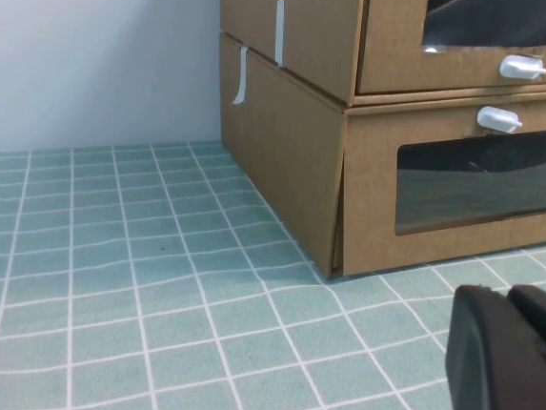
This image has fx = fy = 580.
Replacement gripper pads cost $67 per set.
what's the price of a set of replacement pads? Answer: A set of replacement gripper pads costs $67.
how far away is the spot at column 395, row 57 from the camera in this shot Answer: 39.0 centimeters or so.
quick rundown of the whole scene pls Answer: A brown cardboard structure with dark window-like panels and white handles stands on a green tiled surface with pale grout lines. Behind it is a plain pale wall. Part of a dark gripper shows at the lower right.
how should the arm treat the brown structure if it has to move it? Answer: Gently, don't crush or dent the sides
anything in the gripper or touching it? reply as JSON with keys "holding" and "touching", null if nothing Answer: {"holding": null, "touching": null}
